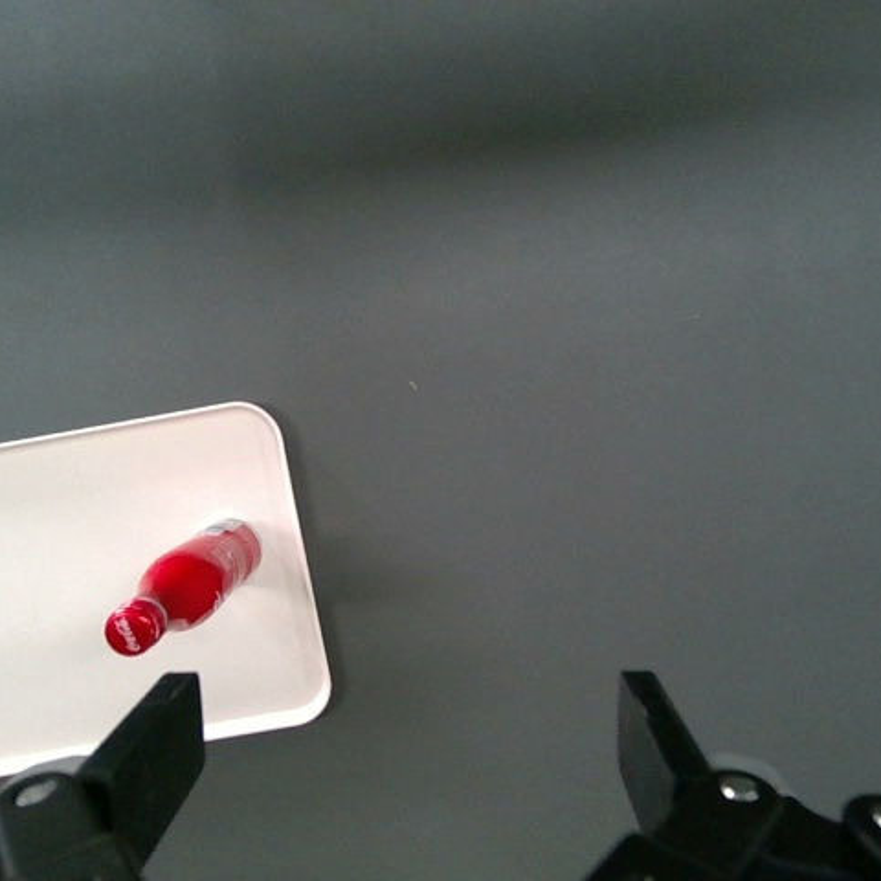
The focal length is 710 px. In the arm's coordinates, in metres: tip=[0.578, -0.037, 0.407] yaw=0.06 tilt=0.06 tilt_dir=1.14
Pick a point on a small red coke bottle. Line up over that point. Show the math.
Small red coke bottle: at (188, 582)
Spot straight below the gripper: (423, 470)
Gap right in the image ≈ -0.147 m
Gap up in the image ≈ -0.052 m
Image right, in the arm's axes = (cos(yaw), sin(yaw)) = (cos(0.06), sin(0.06)) = (0.998, 0.060)
Image up, in the arm's axes = (-sin(yaw), cos(yaw)) = (-0.060, 0.998)
Move = gap right · image right + gap up · image up = -0.147 · (0.998, 0.060) + (-0.052) · (-0.060, 0.998) = (-0.144, -0.061) m
Target = tip + move = (0.578, -0.037) + (-0.144, -0.061) = (0.434, -0.098) m
Distance to move = √((-0.144)² + (-0.061)²) = 0.156 m
Already lined up (within 0.02 m)? 0.156 ≥ 0.02, so no
